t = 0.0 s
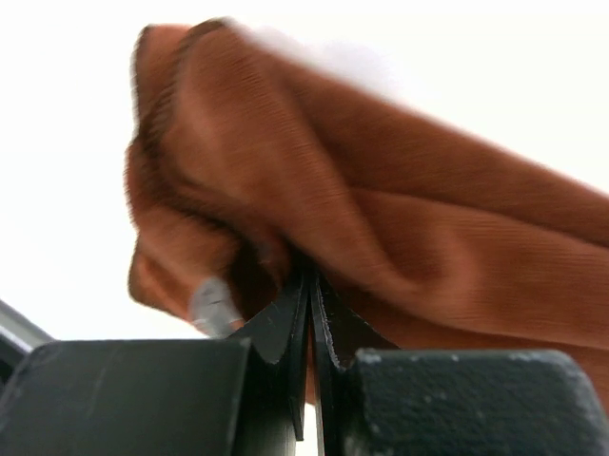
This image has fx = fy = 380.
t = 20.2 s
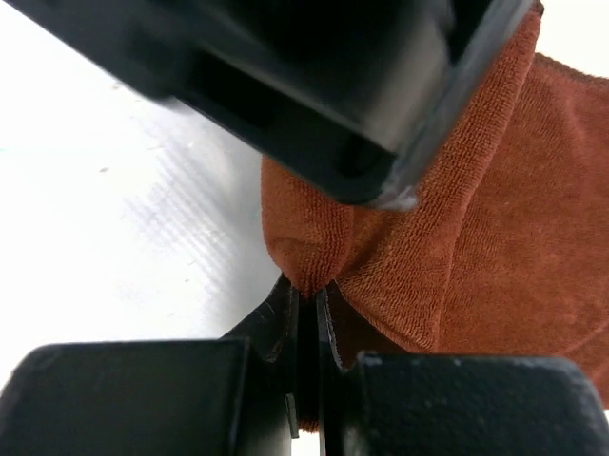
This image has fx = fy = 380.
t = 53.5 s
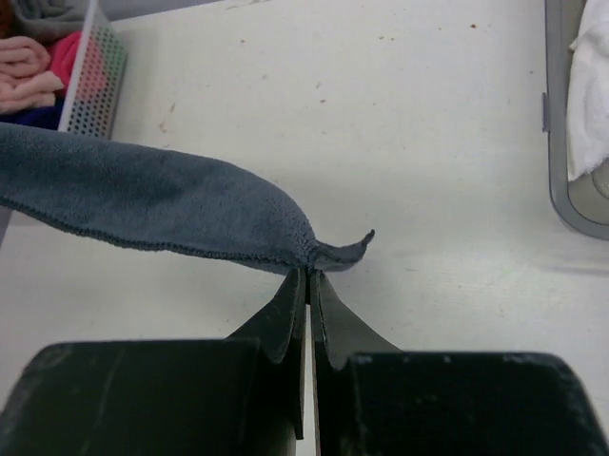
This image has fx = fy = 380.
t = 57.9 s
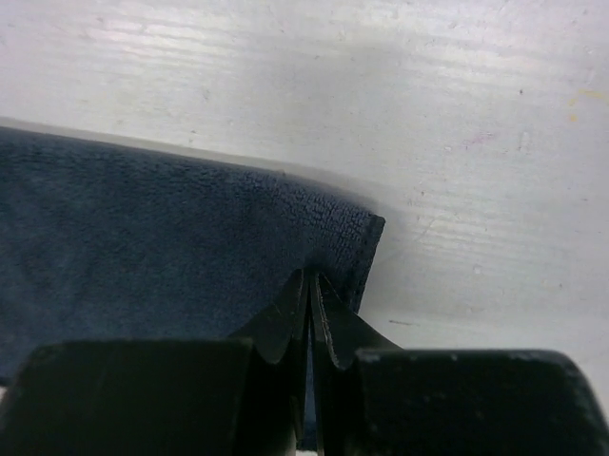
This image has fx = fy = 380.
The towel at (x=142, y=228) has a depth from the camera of 6.3 in.
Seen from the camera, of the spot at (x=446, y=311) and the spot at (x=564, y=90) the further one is the spot at (x=446, y=311).
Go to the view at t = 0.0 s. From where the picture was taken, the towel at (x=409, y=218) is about 4.8 in away.
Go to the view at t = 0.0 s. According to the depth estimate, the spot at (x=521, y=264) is 4.5 in from the camera.
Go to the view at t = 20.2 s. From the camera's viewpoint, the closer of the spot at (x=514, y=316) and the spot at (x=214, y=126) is the spot at (x=214, y=126).
